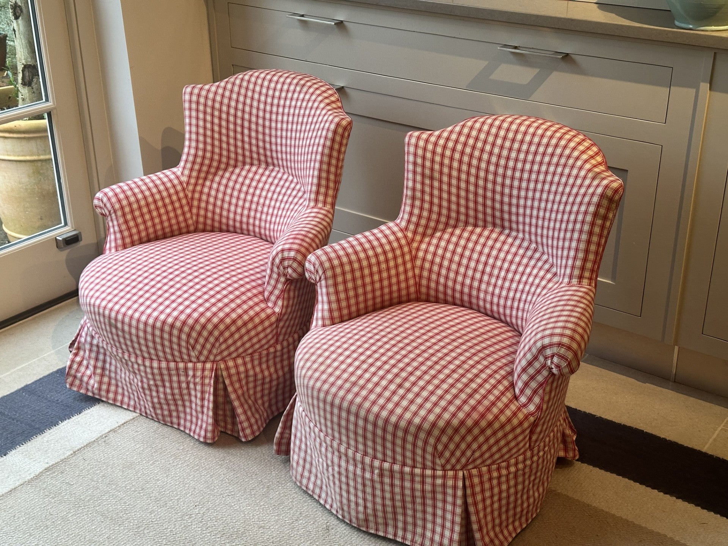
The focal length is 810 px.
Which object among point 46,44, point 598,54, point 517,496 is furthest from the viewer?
point 46,44

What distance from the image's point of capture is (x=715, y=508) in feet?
6.33

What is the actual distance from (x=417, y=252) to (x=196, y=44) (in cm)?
131

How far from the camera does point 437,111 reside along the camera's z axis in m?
2.46

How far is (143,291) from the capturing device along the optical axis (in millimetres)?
2111

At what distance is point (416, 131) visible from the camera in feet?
8.15

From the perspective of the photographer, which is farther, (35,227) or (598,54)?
(35,227)

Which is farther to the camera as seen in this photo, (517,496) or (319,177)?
(319,177)

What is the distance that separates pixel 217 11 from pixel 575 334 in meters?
1.85

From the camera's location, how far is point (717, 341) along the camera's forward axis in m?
2.23

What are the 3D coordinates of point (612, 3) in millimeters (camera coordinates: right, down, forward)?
(691, -749, 2254)

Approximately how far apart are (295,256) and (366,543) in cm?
71

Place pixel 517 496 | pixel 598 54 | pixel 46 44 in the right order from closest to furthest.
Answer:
pixel 517 496, pixel 598 54, pixel 46 44

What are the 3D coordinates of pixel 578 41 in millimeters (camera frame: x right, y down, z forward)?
(565, -608, 2133)

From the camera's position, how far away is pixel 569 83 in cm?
219

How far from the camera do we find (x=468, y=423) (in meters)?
1.63

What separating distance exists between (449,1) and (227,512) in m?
1.51

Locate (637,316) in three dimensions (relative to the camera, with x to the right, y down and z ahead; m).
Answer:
(0.79, 0.13, 2.34)

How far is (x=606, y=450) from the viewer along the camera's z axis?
2127mm

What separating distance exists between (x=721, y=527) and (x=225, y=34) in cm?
218

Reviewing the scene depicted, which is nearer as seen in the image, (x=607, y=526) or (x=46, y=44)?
(x=607, y=526)

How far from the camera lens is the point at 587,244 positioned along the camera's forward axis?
182cm

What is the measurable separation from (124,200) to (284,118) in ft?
1.70
